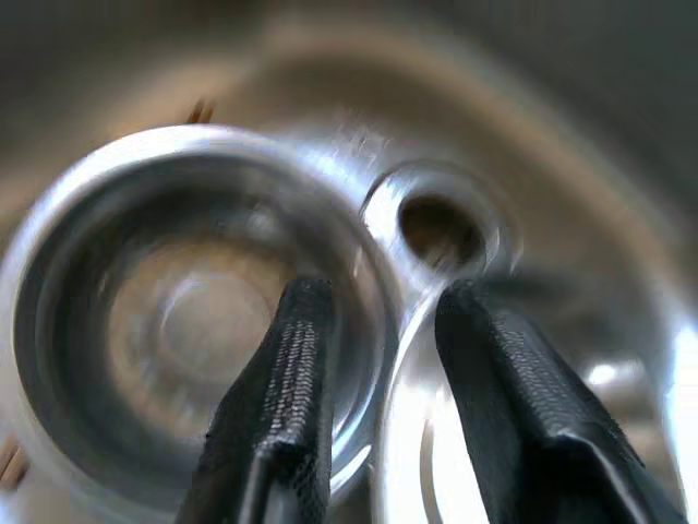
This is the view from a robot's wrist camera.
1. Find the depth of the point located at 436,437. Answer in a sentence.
The distance between the lens and the point located at 436,437 is 20.8 cm.
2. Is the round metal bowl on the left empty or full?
Empty
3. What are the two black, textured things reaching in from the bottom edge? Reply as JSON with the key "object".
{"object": "gripper fingers"}
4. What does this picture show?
Two black textured gripper fingers reach over shiny metal dishware, including a round bowl, sitting in a metal basin.
